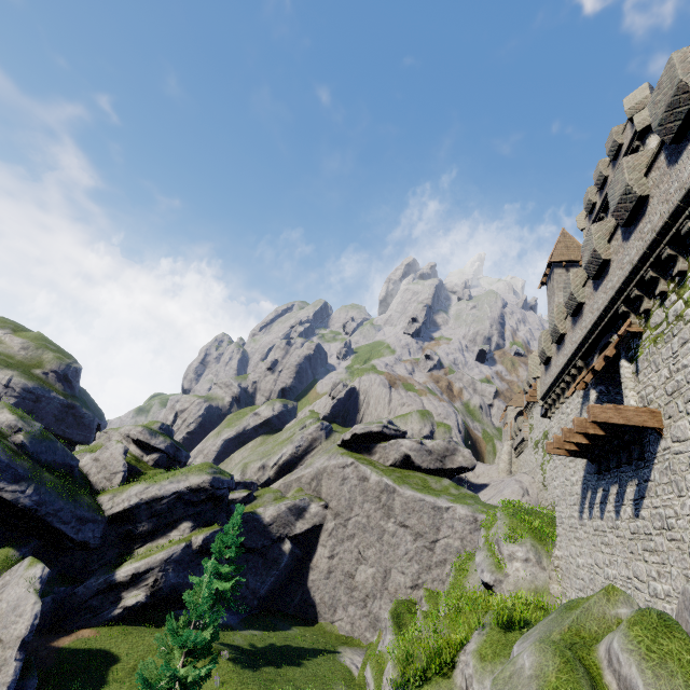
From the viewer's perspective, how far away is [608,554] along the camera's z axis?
13.0 m

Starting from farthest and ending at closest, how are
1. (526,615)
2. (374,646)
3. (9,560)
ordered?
(374,646) > (9,560) > (526,615)

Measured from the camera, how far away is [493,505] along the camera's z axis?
125 ft

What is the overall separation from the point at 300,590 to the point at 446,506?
2075 cm

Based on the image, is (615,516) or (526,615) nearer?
(615,516)

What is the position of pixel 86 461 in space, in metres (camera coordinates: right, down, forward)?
(-27.13, 12.29, 36.25)

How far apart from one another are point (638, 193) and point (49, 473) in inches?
1660

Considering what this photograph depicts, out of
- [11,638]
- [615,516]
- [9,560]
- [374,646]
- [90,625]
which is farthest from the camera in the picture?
[374,646]

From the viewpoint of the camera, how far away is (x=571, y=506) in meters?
17.3

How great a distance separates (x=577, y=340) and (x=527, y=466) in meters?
37.2

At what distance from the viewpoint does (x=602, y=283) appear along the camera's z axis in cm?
1395

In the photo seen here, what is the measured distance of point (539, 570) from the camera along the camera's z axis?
19.8 meters

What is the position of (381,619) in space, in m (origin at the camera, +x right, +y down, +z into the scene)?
(3.63, 27.59, 34.69)

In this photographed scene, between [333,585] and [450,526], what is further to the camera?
[333,585]

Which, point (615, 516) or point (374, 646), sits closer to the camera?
point (615, 516)

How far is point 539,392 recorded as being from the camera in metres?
23.5

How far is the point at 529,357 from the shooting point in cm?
2492

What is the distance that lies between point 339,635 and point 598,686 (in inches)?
1571

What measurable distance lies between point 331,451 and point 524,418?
28.0 m

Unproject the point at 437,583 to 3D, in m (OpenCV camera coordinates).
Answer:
(8.88, 22.99, 33.22)

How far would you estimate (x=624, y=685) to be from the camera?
512cm

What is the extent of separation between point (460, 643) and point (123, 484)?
110ft

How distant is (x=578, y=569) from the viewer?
15930mm
